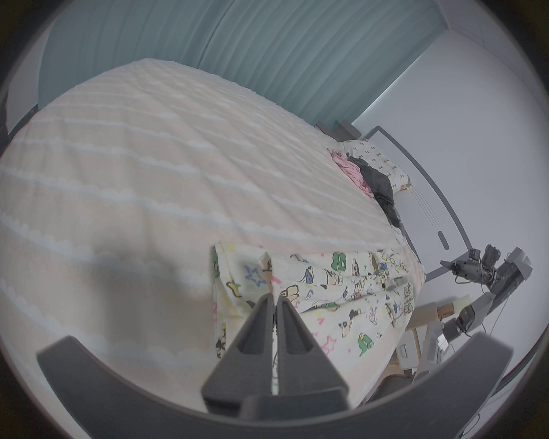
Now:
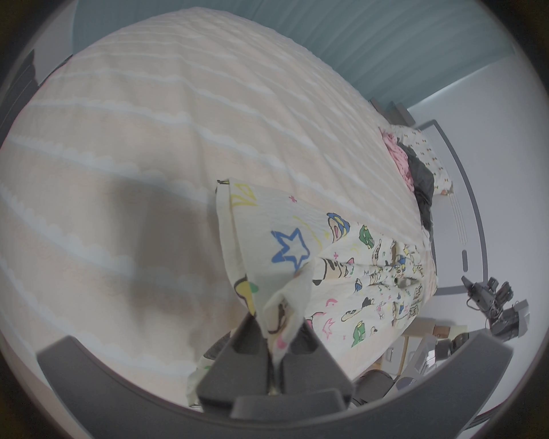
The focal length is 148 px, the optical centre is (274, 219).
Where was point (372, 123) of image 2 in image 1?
[319, 147]
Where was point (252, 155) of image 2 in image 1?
[196, 218]
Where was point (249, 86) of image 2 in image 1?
[189, 144]
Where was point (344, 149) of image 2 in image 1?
[293, 183]
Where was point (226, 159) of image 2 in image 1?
[171, 227]
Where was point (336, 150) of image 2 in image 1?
[284, 186]
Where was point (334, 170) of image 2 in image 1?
[284, 208]
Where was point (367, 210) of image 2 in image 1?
[327, 235]
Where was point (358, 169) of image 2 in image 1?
[311, 198]
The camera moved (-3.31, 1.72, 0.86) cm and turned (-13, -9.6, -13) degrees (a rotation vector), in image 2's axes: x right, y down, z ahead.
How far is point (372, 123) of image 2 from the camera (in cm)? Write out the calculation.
In image 1: (319, 147)
Lens distortion: too large to triangulate
Depth ≈ 59.4 cm
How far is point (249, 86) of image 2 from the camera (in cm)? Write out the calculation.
In image 1: (189, 144)
Lens distortion: too large to triangulate
Depth ≈ 20.1 cm
